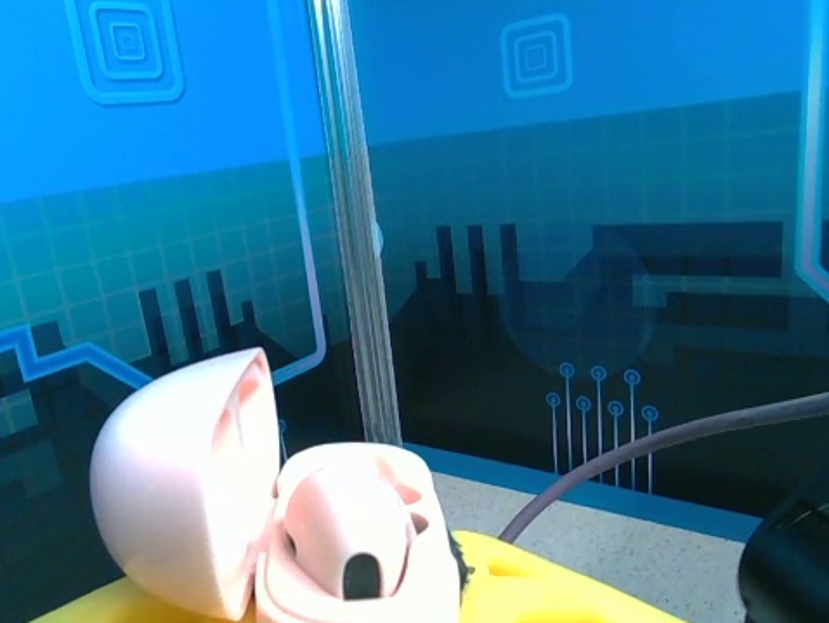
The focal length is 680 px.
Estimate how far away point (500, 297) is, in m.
0.806
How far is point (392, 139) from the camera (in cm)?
83.8
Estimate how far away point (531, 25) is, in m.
0.691
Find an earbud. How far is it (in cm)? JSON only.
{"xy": [347, 521], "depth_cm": 6.6}
